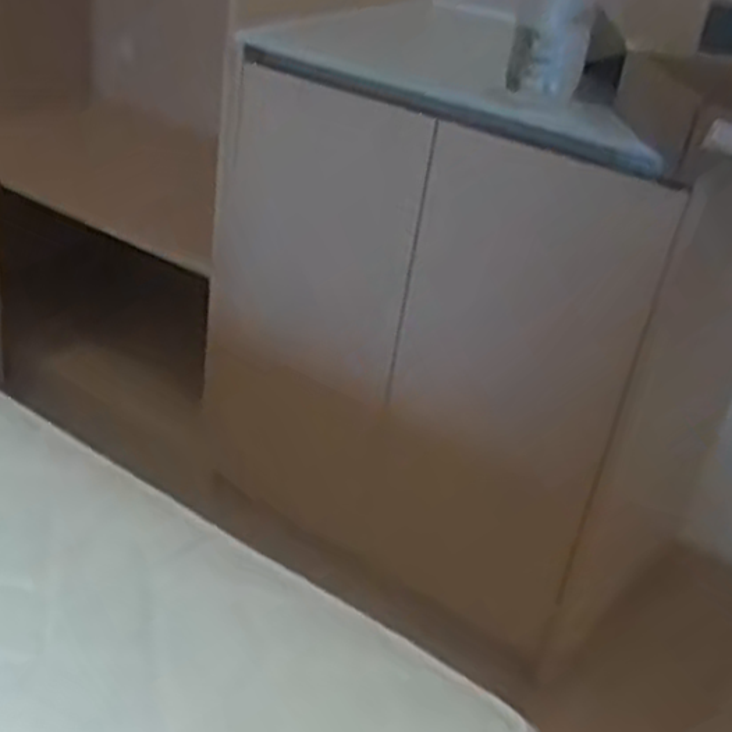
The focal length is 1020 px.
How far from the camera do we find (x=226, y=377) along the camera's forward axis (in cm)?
187.5

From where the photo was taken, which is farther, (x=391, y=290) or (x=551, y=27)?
(x=391, y=290)

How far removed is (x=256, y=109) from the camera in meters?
1.569

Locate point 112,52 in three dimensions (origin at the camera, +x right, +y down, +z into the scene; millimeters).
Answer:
(-556, -683, 2237)

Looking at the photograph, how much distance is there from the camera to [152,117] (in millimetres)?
2248

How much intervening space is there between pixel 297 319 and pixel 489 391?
36.4 cm

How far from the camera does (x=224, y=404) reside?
1.870m

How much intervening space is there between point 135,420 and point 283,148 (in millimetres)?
740

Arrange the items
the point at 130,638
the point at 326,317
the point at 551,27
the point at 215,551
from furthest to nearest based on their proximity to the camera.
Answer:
1. the point at 326,317
2. the point at 551,27
3. the point at 215,551
4. the point at 130,638

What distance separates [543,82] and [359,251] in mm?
374

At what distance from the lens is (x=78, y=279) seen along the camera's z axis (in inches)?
77.62

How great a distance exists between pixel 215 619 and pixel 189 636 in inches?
1.44

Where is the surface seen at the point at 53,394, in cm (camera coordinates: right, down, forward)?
(-67.4, 6.0, 214.3)

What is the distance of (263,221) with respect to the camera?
166.8cm

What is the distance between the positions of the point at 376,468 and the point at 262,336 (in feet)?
0.987

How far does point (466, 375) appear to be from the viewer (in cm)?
155.2

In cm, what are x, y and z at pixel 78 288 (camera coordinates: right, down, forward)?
(-56.8, -15.3, 198.4)

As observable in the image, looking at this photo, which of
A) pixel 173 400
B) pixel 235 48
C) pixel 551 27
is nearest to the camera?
pixel 551 27

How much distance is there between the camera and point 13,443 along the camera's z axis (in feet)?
3.993

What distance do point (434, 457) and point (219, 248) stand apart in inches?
20.09

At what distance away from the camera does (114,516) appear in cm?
110.7

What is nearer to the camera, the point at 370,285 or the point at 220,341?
the point at 370,285

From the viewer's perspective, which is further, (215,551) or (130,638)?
(215,551)
